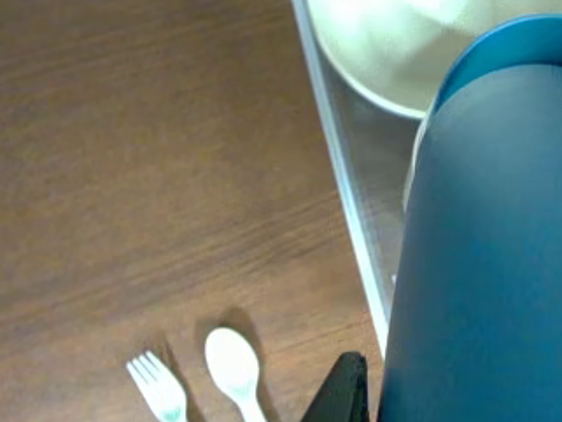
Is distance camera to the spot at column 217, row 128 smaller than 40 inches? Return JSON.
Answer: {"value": true}
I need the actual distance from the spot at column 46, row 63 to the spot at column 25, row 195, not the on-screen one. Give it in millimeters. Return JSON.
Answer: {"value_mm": 99}
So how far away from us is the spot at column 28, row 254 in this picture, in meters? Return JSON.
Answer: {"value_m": 0.462}
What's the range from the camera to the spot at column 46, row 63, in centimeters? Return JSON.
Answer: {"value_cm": 45.8}
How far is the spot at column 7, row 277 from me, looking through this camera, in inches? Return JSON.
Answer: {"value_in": 18.3}
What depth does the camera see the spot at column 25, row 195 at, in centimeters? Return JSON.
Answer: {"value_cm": 46.1}
